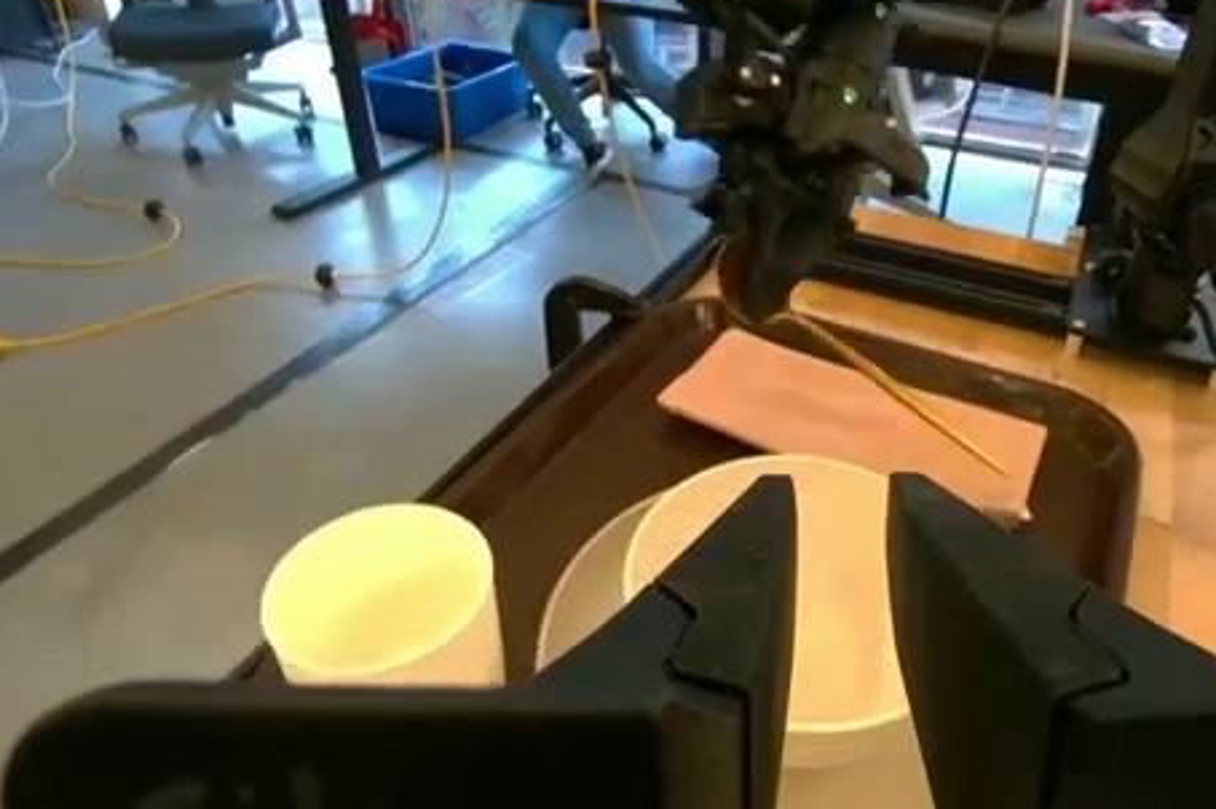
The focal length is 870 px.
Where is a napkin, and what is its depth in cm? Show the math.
Pixel: (753, 384)
Edges: (687, 370), (1032, 477)
Size in the image = √((1032 − 687)² + (477 − 370)²) = 361 px
Real size ≈ 24.1 cm
Depth = focal length × real size ÷ size in the image = 870 × 24.1 ÷ 361 = 58.1 cm
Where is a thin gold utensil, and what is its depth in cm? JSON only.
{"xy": [901, 405], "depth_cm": 59.6}
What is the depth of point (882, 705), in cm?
36.9
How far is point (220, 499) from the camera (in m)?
1.646
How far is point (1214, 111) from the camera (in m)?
0.594
